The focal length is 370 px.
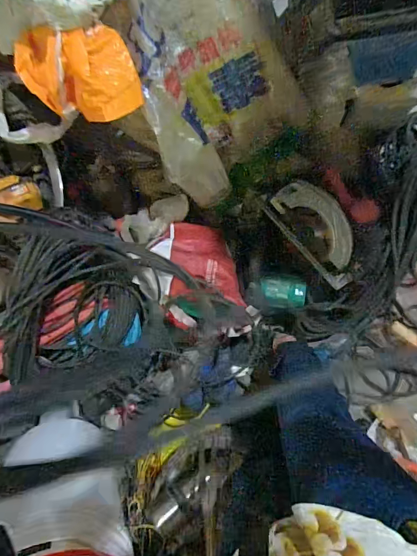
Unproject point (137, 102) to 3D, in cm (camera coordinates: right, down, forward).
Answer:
(-13.0, -32.3, 67.8)

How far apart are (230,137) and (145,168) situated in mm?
243

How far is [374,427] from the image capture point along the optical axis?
39.73 inches

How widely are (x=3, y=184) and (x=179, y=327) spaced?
1.757ft

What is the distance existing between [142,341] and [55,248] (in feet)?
1.12

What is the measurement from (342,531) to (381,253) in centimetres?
80.6

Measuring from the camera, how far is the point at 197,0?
2.195 feet

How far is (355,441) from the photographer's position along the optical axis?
1007 mm

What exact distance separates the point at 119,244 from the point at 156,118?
35.1cm

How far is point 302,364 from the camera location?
100.2cm

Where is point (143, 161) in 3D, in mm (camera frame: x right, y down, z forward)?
(-164, -296, 936)

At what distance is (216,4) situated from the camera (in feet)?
2.19

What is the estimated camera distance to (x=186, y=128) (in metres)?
0.73

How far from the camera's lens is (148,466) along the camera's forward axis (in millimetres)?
907

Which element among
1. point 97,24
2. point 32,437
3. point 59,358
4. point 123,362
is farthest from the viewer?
point 123,362

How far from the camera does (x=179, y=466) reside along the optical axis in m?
0.93

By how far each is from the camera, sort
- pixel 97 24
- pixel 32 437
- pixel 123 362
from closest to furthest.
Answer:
pixel 97 24 → pixel 32 437 → pixel 123 362

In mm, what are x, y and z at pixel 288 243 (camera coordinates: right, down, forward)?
(200, -86, 926)

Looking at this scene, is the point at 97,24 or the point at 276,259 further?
the point at 276,259

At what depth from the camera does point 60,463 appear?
2.613ft

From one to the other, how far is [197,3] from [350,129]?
1.581 feet

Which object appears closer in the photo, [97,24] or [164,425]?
[97,24]

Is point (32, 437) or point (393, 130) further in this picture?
point (393, 130)
